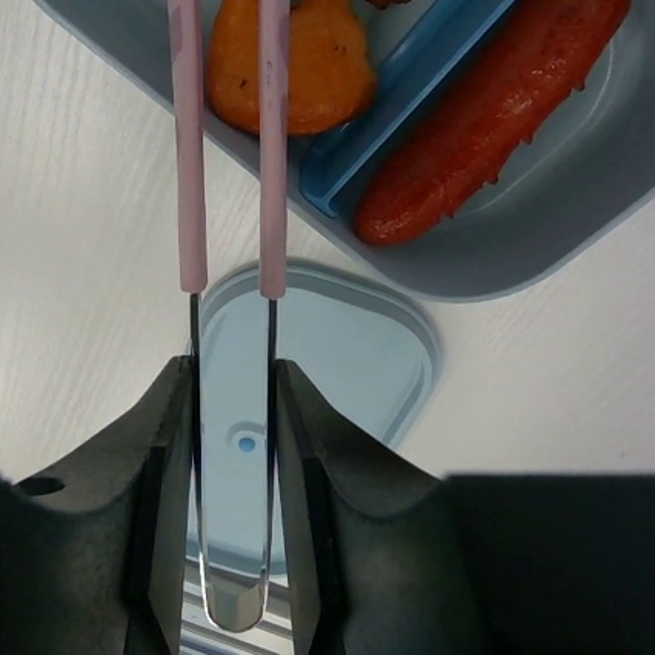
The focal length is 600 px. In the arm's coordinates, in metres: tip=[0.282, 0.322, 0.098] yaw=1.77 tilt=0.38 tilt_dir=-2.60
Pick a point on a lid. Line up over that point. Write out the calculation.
Lid: pixel (360, 340)
Spot straight below the gripper: (267, 230)
Error right in the image ≈ 0.038 m
Error up in the image ≈ -0.044 m
Image right, in the arm's axes = (cos(yaw), sin(yaw)) = (cos(1.77), sin(1.77)) = (-0.198, 0.980)
Image up, in the arm's axes = (-sin(yaw), cos(yaw)) = (-0.980, -0.198)
Move = error right × image right + error up × image up = 0.038 × (-0.198, 0.980) + (-0.044) × (-0.980, -0.198) = (0.036, 0.046) m
Goal = tip + move = (0.282, 0.322) + (0.036, 0.046) = (0.318, 0.368) m
Distance to move = √(0.036² + 0.046²) = 0.058 m
Lined up before the move (within 0.02 m)? 0.058 ≥ 0.02, so no
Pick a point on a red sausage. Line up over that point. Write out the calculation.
Red sausage: pixel (565, 20)
Spot straight below the gripper: (267, 230)
Error right in the image ≈ 0.078 m
Error up in the image ≈ 0.075 m
Image right, in the arm's axes = (cos(yaw), sin(yaw)) = (cos(1.77), sin(1.77)) = (-0.198, 0.980)
Image up, in the arm's axes = (-sin(yaw), cos(yaw)) = (-0.980, -0.198)
Move = error right × image right + error up × image up = 0.078 × (-0.198, 0.980) + 0.075 × (-0.980, -0.198) = (-0.089, 0.062) m
Goal = tip + move = (0.282, 0.322) + (-0.089, 0.062) = (0.193, 0.384) m
Distance to move = √((-0.089)² + 0.062²) = 0.108 m
Lined up before the move (within 0.02 m)? 0.108 ≥ 0.02, so no
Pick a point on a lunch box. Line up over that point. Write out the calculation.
Lunch box: pixel (623, 136)
Spot straight below the gripper: (267, 230)
Error right in the image ≈ 0.106 m
Error up in the image ≈ 0.043 m
Image right, in the arm's axes = (cos(yaw), sin(yaw)) = (cos(1.77), sin(1.77)) = (-0.198, 0.980)
Image up, in the arm's axes = (-sin(yaw), cos(yaw)) = (-0.980, -0.198)
Move = error right × image right + error up × image up = 0.106 × (-0.198, 0.980) + 0.043 × (-0.980, -0.198) = (-0.063, 0.095) m
Goal = tip + move = (0.282, 0.322) + (-0.063, 0.095) = (0.219, 0.417) m
Distance to move = √((-0.063)² + 0.095²) = 0.114 m
Lined up before the move (within 0.02 m)? 0.114 ≥ 0.02, so no
